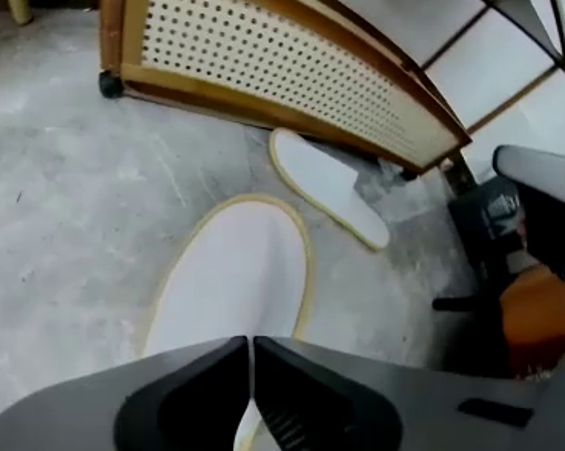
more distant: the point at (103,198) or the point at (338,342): The point at (338,342).
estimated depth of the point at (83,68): 23 cm.
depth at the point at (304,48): 23 cm.
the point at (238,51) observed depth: 22 cm.
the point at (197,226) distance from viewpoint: 24 cm.
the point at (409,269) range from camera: 44 cm.
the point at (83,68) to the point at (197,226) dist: 31 cm.
